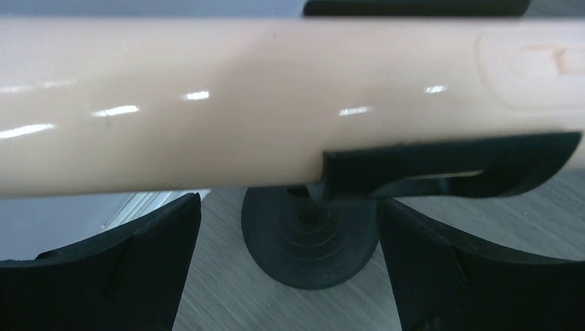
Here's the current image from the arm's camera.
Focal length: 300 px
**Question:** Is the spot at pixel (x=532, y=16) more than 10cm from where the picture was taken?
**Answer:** yes

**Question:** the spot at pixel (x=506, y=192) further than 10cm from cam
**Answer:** no

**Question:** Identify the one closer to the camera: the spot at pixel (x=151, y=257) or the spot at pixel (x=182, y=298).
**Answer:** That's the spot at pixel (x=151, y=257).

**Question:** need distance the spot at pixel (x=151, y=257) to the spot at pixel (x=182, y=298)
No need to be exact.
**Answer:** Approximately 17cm.

